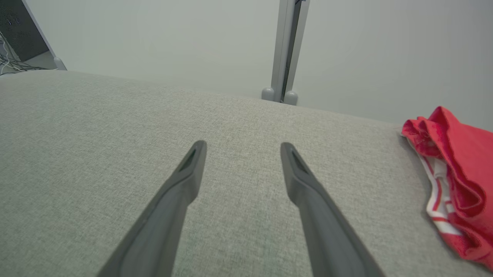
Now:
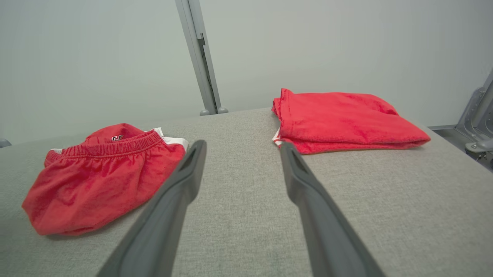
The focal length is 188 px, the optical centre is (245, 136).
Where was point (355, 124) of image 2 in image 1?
out of view
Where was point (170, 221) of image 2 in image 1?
on the gripper
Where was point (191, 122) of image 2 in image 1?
[265, 110]
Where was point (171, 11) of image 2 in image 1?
out of view
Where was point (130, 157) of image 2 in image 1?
hidden
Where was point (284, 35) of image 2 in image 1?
[427, 15]
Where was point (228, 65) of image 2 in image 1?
[324, 37]
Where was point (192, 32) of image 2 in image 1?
out of view
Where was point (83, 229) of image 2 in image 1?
out of view
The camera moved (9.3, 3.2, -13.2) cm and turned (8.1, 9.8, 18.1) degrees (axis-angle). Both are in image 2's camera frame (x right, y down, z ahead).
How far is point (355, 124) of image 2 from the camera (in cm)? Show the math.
In image 1: out of view, so can't triangulate
Depth by eye: about 27.2 cm
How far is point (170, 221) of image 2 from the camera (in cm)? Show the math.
In image 1: it moves with the camera, so can't triangulate
Depth by eye: about 6.3 cm
